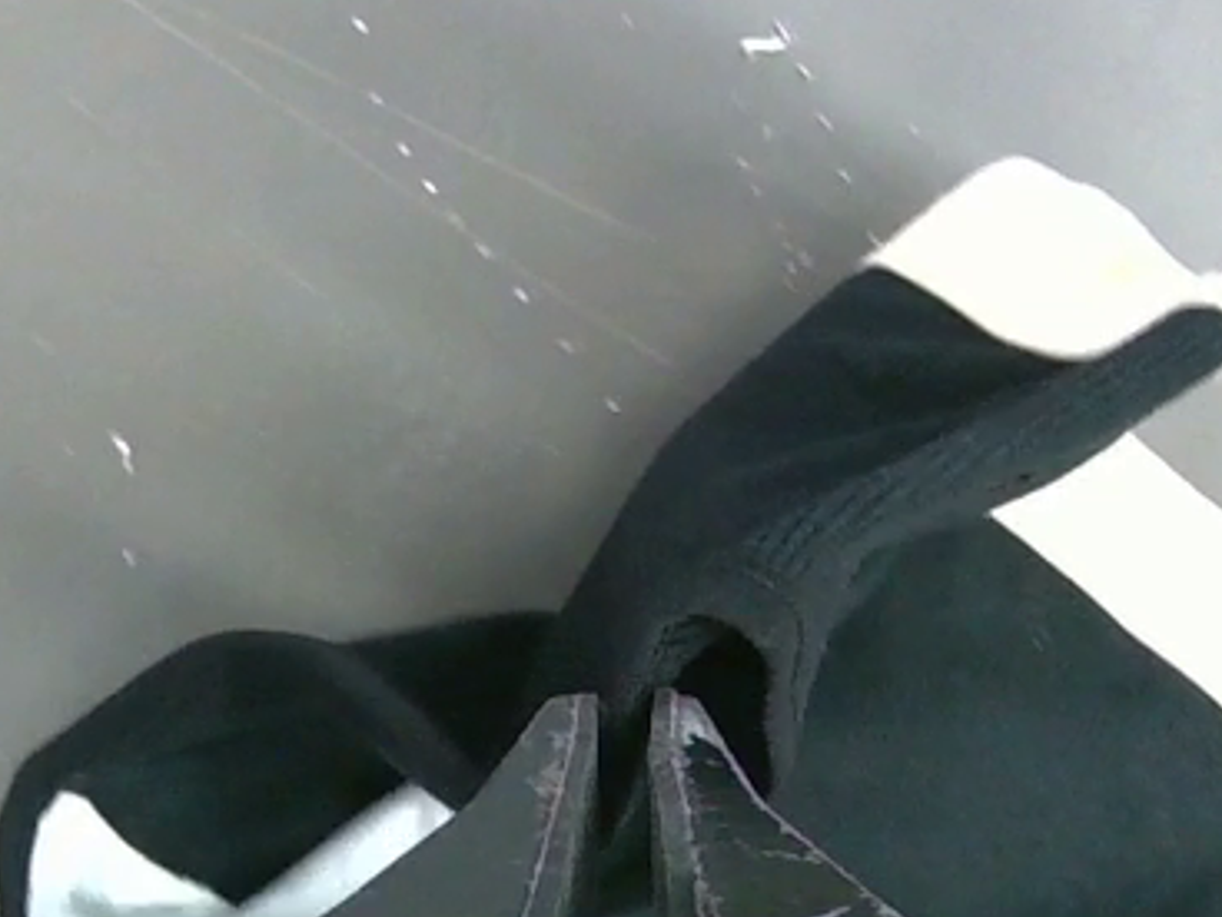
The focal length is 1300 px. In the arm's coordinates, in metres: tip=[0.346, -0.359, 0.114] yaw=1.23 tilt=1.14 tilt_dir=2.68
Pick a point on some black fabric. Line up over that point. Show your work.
Black fabric: pixel (679, 636)
Where the gripper would land: (496, 792)
Error right in the image ≈ 0.004 m
Error up in the image ≈ 0.009 m
Image right, in the arm's axes = (cos(yaw), sin(yaw)) = (cos(1.23), sin(1.23)) = (0.334, 0.942)
Image up, in the arm's axes = (-sin(yaw), cos(yaw)) = (-0.942, 0.334)
Move = error right × image right + error up × image up = 0.004 × (0.334, 0.942) + 0.009 × (-0.942, 0.334) = (-0.007, 0.007) m
New position = tip + move = (0.346, -0.359) + (-0.007, 0.007) = (0.339, -0.352) m
Distance to move = √((-0.007)² + 0.007²) = 0.010 m
Lined up already (within 0.02 m)? 0.010 < 0.02, so yes
